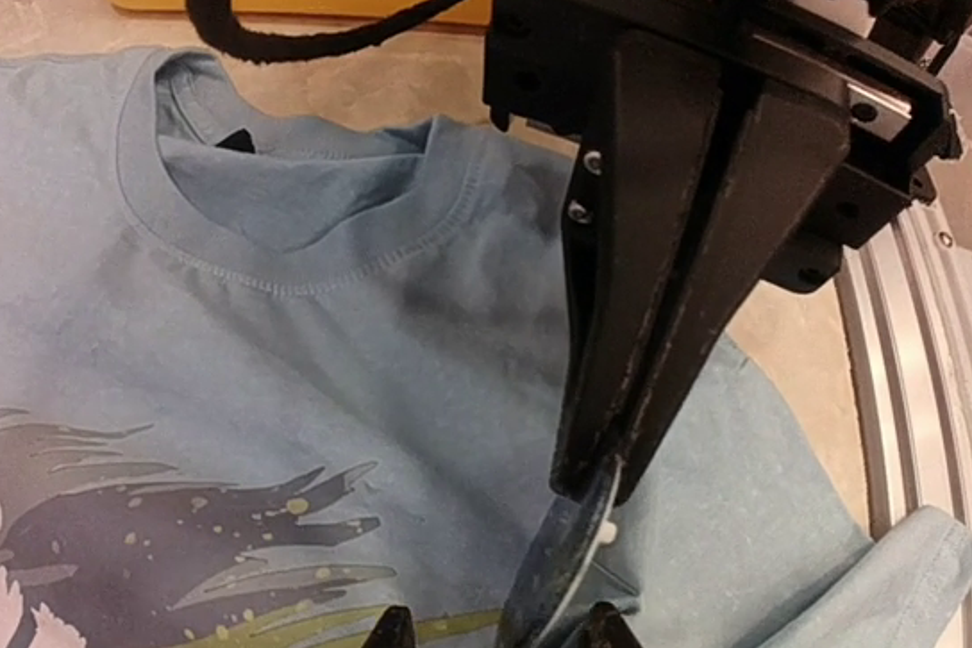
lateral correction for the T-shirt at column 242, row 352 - Left: 0.081 m
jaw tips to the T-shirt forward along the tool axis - 0.107 m
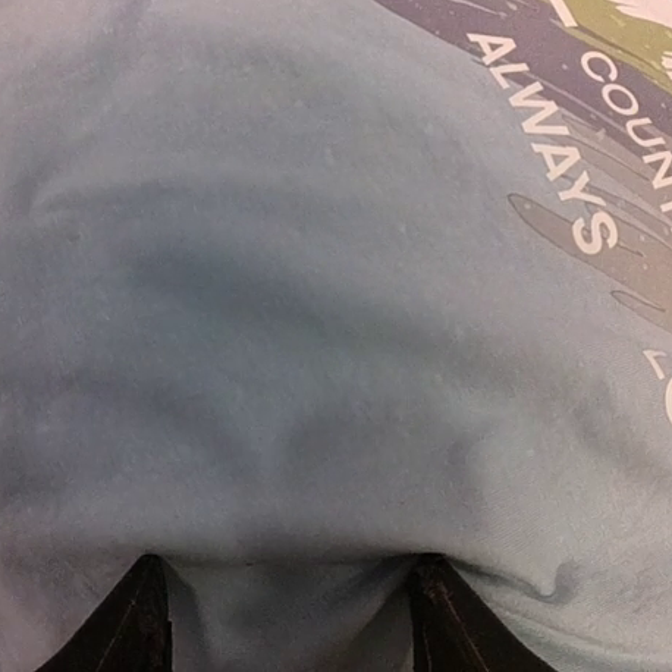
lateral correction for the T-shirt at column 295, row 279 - Right: 0.002 m
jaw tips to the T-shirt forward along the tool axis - 0.036 m
